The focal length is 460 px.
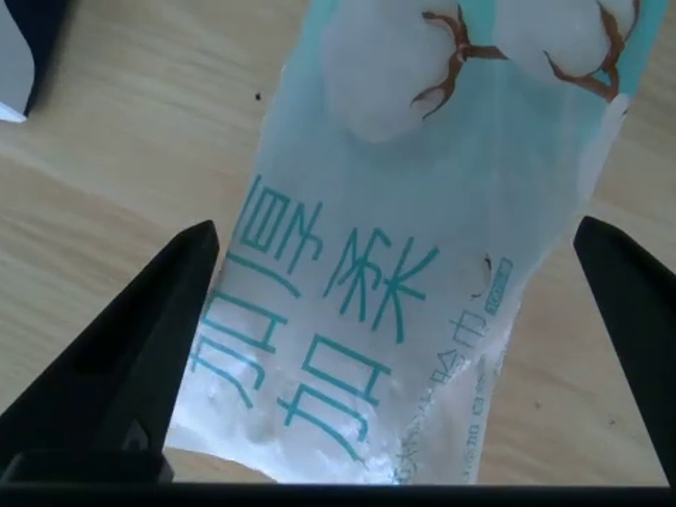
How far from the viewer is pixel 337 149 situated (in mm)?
125

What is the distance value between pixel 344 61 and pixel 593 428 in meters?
0.151

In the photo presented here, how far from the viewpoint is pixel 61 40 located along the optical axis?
0.216 metres

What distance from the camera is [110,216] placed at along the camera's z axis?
196 mm

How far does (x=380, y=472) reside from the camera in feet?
0.371

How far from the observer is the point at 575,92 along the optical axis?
5.06 inches

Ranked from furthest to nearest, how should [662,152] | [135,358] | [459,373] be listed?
[662,152] > [459,373] > [135,358]

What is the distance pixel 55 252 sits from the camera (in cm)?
19.9

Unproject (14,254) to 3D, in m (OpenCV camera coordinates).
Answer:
(-0.134, 0.000, 0.202)

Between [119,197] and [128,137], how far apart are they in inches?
1.02

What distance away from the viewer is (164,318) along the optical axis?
0.090m

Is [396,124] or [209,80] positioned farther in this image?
[209,80]

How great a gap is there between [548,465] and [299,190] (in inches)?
5.31

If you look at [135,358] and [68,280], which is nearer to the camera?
[135,358]

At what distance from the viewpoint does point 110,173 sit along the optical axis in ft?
0.651

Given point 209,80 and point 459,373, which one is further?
point 209,80

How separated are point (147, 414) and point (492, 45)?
12.3 centimetres

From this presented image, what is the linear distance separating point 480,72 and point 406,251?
55mm

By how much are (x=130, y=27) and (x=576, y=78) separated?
0.597 ft

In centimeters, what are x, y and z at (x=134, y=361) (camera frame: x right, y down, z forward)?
(-3.4, 1.8, 7.9)

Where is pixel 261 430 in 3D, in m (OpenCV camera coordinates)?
(-0.019, 0.045, 0.120)

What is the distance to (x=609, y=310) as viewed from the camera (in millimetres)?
103

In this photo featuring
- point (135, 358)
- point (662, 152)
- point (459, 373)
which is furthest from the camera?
point (662, 152)
